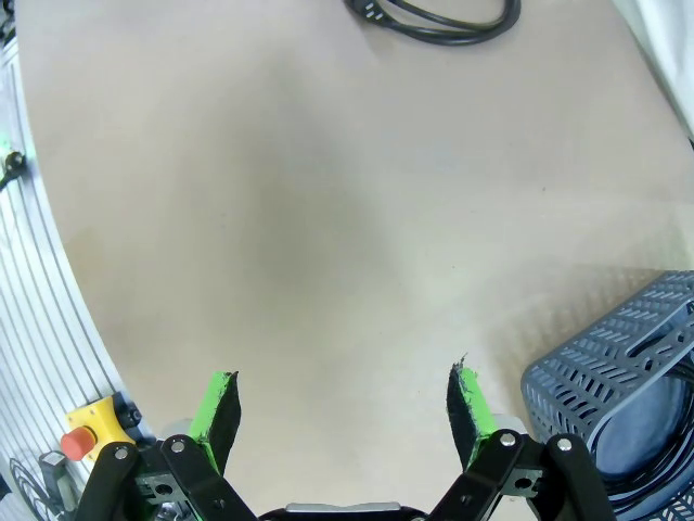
**Next, the distance between the surface at 426,230 and the surface at 197,70. A rough figure will do.**
23 cm.

**Next, the distance between the surface at 248,308 and the surface at 303,160. A rough figure will do.**
12 cm.

**Next, the distance between the surface at 501,98 and the surface at 61,483. A rough figure will do.**
76 cm.

